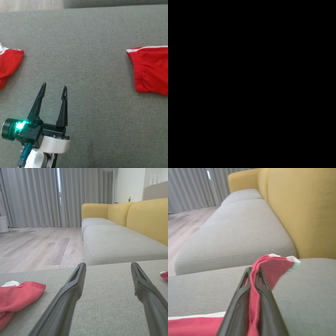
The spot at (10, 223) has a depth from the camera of 11.8ft.
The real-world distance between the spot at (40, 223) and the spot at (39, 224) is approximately 0.1ft.
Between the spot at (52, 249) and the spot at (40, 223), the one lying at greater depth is the spot at (40, 223).
